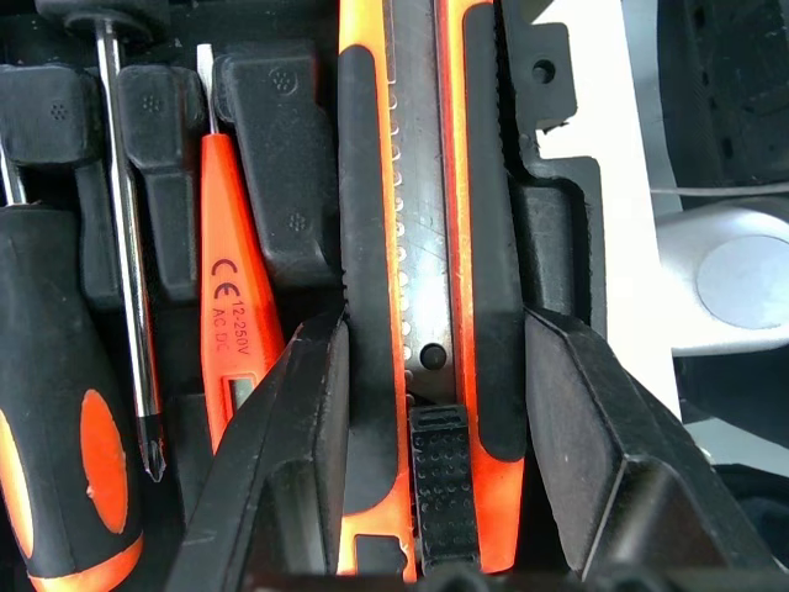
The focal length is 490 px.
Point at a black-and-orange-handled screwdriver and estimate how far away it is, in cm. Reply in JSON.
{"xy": [67, 444], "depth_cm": 9.5}
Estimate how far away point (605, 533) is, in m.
0.06
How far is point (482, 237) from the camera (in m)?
0.10
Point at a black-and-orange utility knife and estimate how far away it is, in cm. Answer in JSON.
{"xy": [428, 234], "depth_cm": 10.0}
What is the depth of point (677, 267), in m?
0.28
